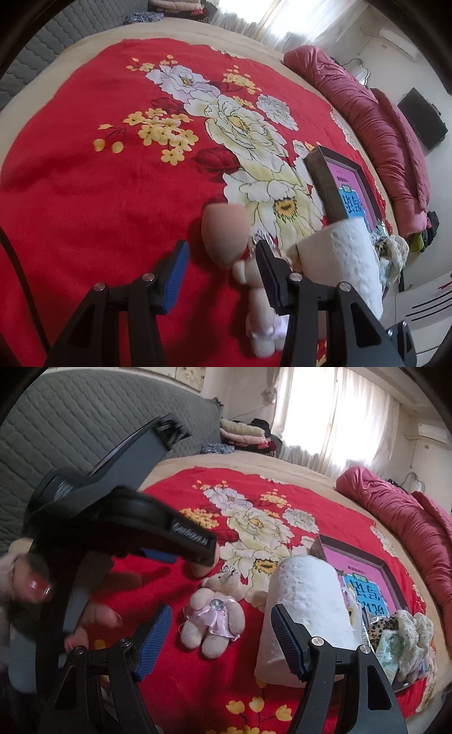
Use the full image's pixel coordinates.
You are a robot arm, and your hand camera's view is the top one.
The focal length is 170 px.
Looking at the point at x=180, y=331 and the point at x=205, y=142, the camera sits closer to the point at x=180, y=331.
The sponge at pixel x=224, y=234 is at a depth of 12.5 cm.
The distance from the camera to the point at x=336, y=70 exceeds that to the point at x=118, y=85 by 48.0 cm.
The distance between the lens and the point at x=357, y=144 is 59.0 cm.
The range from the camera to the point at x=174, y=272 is 8.4 cm.
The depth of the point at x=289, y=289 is 7.2 cm.
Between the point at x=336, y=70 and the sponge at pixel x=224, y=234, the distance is 119.9 cm.
